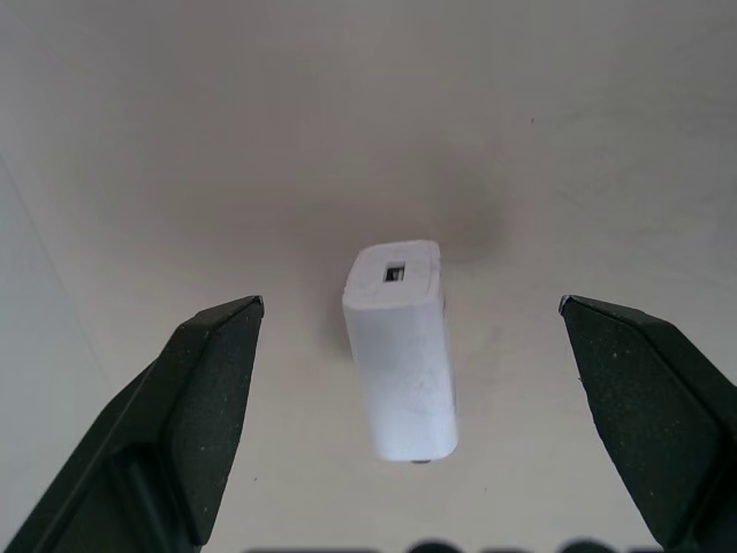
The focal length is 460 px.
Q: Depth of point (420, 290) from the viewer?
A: roughly 10.2cm
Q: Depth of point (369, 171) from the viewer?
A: roughly 11.7cm
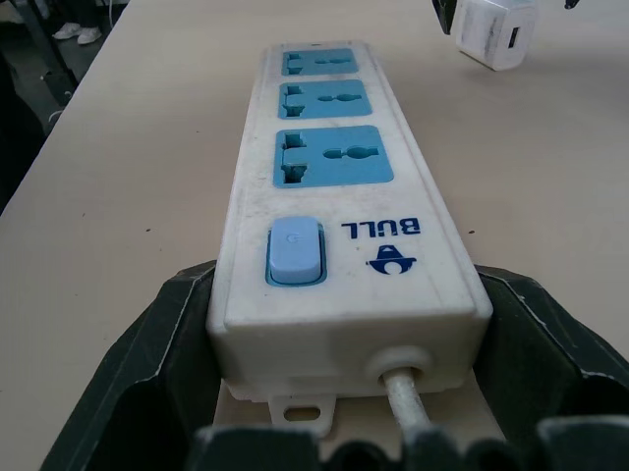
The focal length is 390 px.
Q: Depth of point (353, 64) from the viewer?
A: roughly 17.0cm
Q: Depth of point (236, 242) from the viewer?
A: roughly 8.8cm
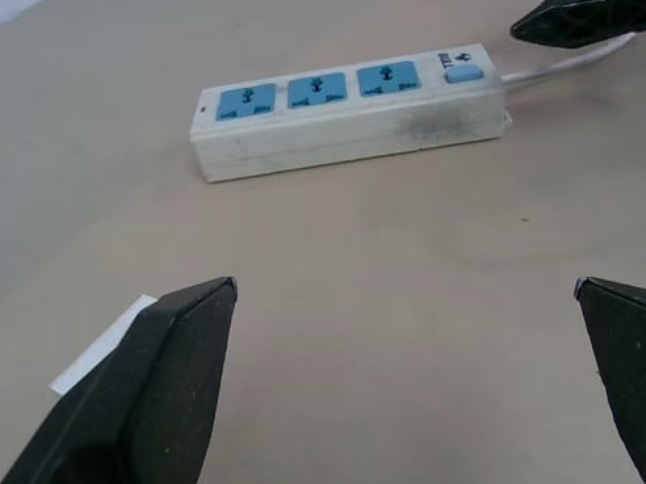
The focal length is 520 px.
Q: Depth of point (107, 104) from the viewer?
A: roughly 39.7cm
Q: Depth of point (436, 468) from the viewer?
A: roughly 16.3cm
